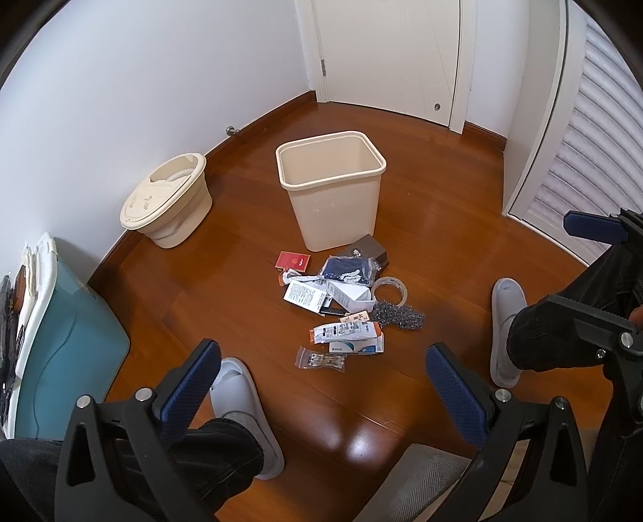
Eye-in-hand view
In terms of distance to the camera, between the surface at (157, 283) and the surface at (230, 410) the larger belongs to the surface at (157, 283).
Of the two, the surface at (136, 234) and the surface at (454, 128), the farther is the surface at (454, 128).
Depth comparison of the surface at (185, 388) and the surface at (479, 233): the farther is the surface at (479, 233).
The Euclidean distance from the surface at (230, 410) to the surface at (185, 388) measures 0.439m.
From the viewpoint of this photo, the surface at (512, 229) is 0.672m away.
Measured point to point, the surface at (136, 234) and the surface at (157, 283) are 0.309m apart.
